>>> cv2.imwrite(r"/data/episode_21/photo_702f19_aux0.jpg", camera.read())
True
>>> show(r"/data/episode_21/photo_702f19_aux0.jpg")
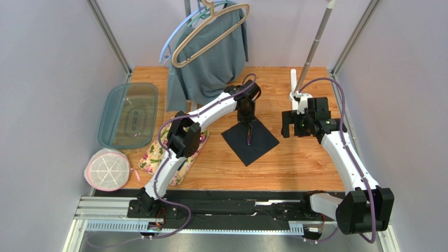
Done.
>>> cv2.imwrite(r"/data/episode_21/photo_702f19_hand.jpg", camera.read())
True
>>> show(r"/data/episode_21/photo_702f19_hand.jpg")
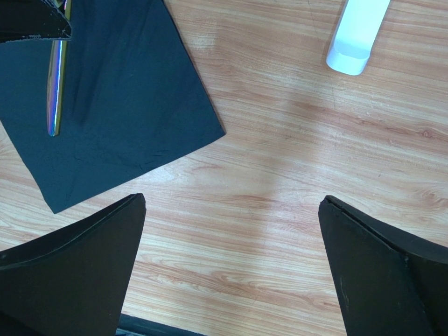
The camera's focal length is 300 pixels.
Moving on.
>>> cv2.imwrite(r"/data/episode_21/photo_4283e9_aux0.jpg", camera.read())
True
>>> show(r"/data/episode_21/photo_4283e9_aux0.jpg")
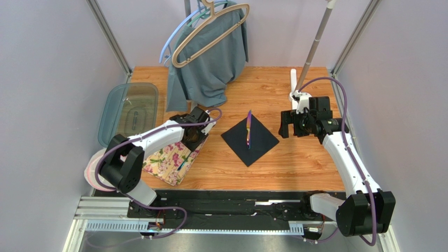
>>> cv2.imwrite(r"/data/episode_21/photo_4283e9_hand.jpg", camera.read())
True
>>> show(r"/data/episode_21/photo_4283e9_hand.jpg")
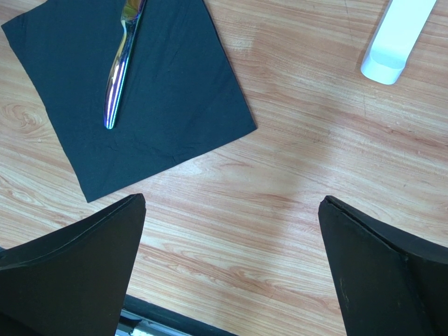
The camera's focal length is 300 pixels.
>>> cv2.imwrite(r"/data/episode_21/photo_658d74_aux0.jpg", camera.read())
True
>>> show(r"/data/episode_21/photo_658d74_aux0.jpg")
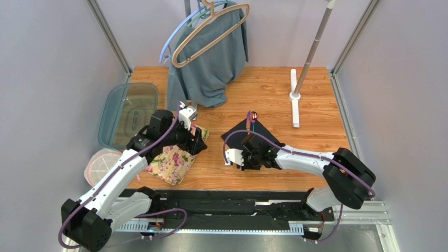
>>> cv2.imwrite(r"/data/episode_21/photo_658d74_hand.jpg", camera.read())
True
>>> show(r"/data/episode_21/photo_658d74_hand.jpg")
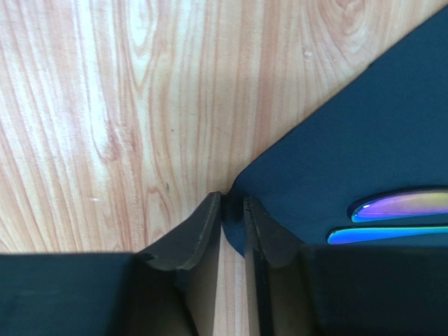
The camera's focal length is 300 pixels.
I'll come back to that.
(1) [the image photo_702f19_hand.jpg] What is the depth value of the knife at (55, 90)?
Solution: It's about 0.270 m away.
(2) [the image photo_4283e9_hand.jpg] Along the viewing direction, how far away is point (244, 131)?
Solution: Maybe 0.285 m.
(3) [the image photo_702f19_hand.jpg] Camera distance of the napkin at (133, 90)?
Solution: The depth is 0.277 m.
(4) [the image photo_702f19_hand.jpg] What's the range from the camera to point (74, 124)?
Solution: Maybe 0.291 m.
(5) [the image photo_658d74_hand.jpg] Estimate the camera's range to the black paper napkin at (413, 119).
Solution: It's 0.153 m away.
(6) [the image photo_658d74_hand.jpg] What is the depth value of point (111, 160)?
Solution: Around 0.136 m.
